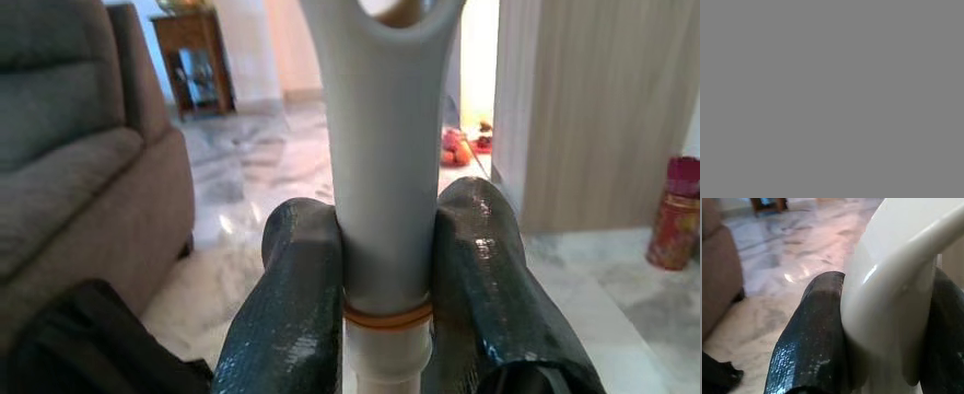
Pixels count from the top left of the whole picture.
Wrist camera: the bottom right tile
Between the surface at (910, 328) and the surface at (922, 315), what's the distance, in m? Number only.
0.004
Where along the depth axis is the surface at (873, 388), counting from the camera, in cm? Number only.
7.5
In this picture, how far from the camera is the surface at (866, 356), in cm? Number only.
6.5
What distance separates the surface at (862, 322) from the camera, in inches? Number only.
2.3
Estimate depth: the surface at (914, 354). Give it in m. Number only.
0.066
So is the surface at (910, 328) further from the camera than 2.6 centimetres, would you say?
Yes
